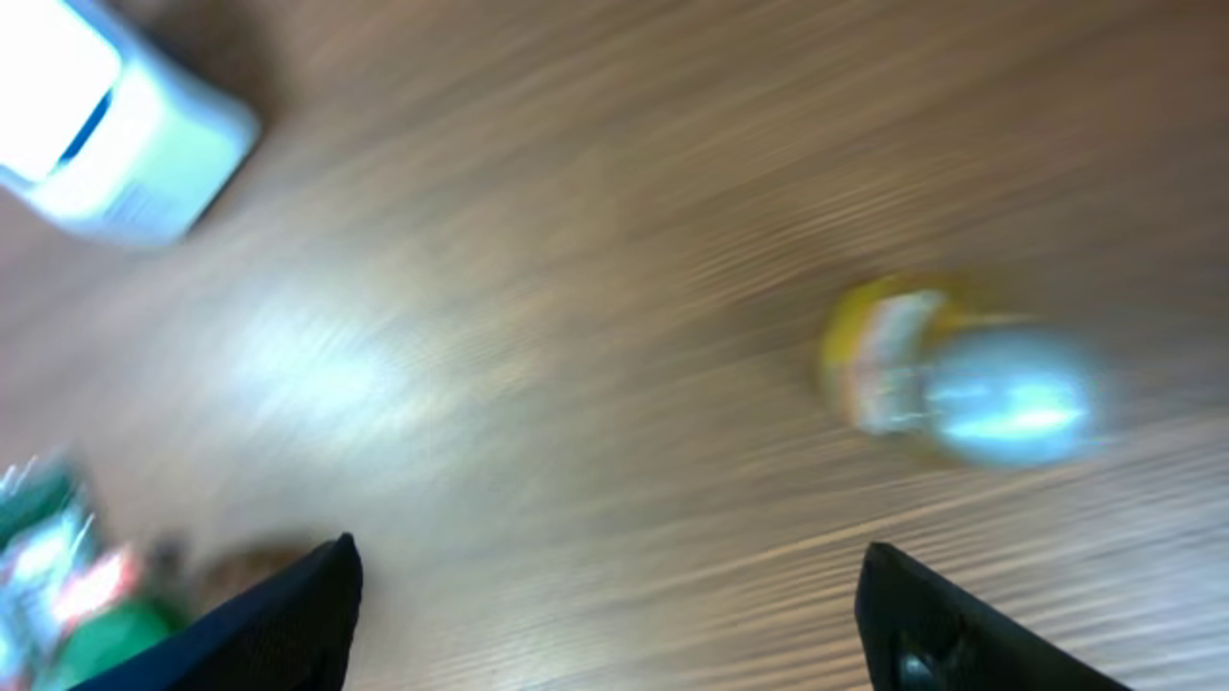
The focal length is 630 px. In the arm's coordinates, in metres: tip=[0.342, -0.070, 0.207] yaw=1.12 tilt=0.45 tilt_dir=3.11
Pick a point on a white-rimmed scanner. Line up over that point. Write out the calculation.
White-rimmed scanner: pixel (125, 137)
Where the gripper would land: (693, 405)
Error right in the picture ~ -0.281 m
Error up in the picture ~ 0.132 m
Picture right, in the arm's axes = (cos(yaw), sin(yaw)) = (cos(1.12), sin(1.12)) = (0.436, 0.900)
Picture up, in the arm's axes = (-sin(yaw), cos(yaw)) = (-0.900, 0.436)
Move = error right * picture right + error up * picture up = -0.281 * (0.436, 0.900) + 0.132 * (-0.900, 0.436) = (-0.241, -0.195) m
Goal = tip + move = (0.342, -0.070) + (-0.241, -0.195) = (0.101, -0.265) m
Length of the move = sqrt((-0.241)**2 + (-0.195)**2) = 0.310 m
Already lined up (within 0.02 m)? 0.310 >= 0.02, so no
